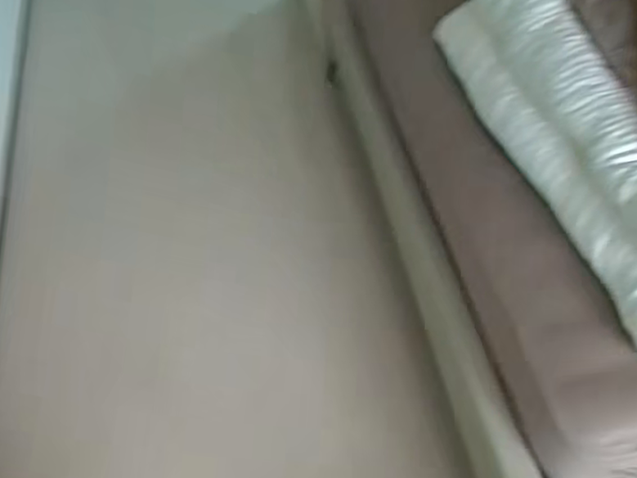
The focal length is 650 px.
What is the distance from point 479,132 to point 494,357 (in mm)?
541

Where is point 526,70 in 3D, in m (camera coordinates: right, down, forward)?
(0.440, -0.343, 1.430)

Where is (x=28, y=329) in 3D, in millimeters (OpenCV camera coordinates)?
(-884, 285, 1981)

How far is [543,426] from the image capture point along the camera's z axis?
113.0cm

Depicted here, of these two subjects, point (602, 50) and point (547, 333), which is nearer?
point (547, 333)

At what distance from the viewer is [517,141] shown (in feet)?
4.610

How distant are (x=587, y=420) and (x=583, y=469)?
8.5cm

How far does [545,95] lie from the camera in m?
1.360

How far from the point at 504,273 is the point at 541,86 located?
0.387 meters

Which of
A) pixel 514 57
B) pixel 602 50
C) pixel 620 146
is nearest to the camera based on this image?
pixel 620 146

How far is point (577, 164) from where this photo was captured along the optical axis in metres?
1.241

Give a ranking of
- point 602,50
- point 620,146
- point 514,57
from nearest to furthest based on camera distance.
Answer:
point 620,146
point 602,50
point 514,57

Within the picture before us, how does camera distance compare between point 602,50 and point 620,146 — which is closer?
point 620,146

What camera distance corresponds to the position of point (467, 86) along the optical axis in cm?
157.4

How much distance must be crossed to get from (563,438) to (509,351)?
9.24 inches

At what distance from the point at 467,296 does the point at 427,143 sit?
546 millimetres

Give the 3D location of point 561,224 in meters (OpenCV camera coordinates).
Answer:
(0.469, -0.021, 1.257)

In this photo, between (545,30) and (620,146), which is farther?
(545,30)

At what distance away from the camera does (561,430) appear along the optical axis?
1066mm

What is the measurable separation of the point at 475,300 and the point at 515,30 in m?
0.598

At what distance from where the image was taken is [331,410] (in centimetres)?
159.3

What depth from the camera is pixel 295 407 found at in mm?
1606

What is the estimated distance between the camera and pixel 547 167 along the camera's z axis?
1322 millimetres
